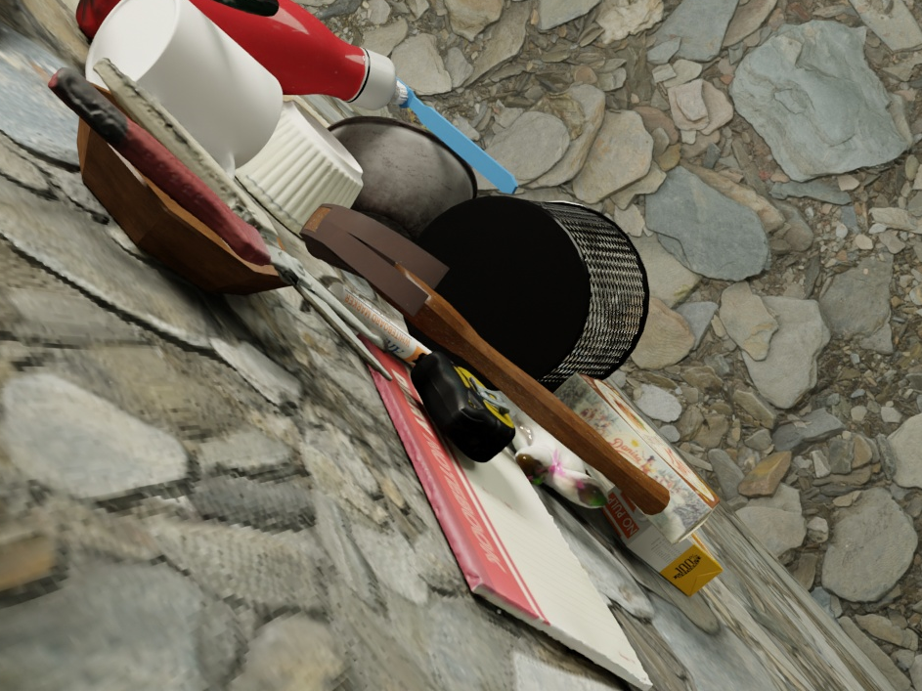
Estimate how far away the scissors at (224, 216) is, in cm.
39.9
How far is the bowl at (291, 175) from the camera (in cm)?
68.1
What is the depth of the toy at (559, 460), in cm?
68.2
